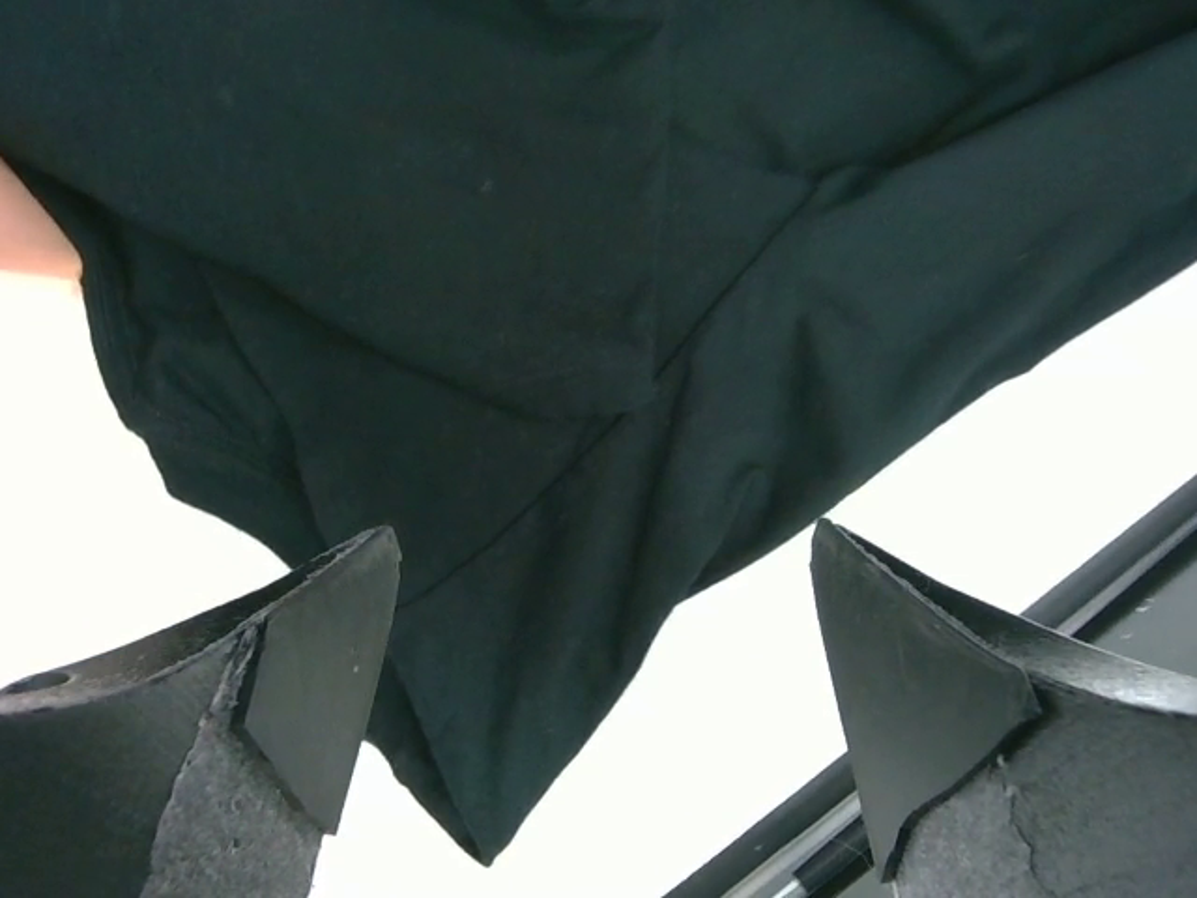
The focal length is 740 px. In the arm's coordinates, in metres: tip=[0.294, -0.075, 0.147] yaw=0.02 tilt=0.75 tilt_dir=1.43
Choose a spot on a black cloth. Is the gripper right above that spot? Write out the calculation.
Black cloth: pixel (567, 290)
Going straight down, the gripper lands at: (557, 455)
Error right in the picture ≈ 0.004 m
Error up in the picture ≈ 0.058 m
Picture right, in the arm's axes = (cos(yaw), sin(yaw)) = (cos(0.02), sin(0.02)) = (1.000, 0.020)
Picture up, in the arm's axes = (-sin(yaw), cos(yaw)) = (-0.020, 1.000)
Move = error right × picture right + error up × picture up = 0.004 × (1.000, 0.020) + 0.058 × (-0.020, 1.000) = (0.003, 0.058) m
Target = tip + move = (0.294, -0.075) + (0.003, 0.058) = (0.297, -0.017) m
Distance to move = √(0.003² + 0.058²) = 0.058 m
Lined up (within 0.02 m)? 0.058 ≥ 0.02, so no
